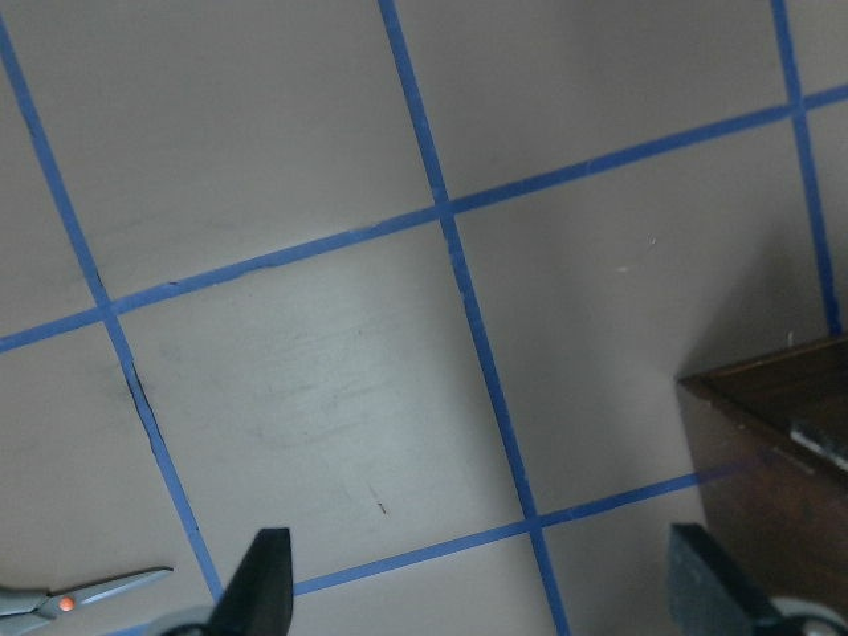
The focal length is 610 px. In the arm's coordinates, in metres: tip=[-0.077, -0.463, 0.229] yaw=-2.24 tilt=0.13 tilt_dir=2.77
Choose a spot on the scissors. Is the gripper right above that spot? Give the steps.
Scissors: pixel (28, 610)
Spot straight below the gripper: (432, 324)
Error right in the picture ≈ -0.281 m
Error up in the picture ≈ -0.197 m
Picture right, in the arm's axes = (cos(yaw), sin(yaw)) = (cos(-2.24), sin(-2.24)) = (-0.620, -0.784)
Picture up, in the arm's axes = (-sin(yaw), cos(yaw)) = (0.784, -0.620)
Move = error right · picture right + error up · picture up = -0.281 · (-0.620, -0.784) + (-0.197) · (0.784, -0.620) = (0.020, 0.342) m
Goal = tip + move = (-0.077, -0.463) + (0.020, 0.342) = (-0.057, -0.121) m
Distance to move = √(0.020² + 0.342²) = 0.343 m
Lined up (within 0.02 m)? 0.343 ≥ 0.02, so no
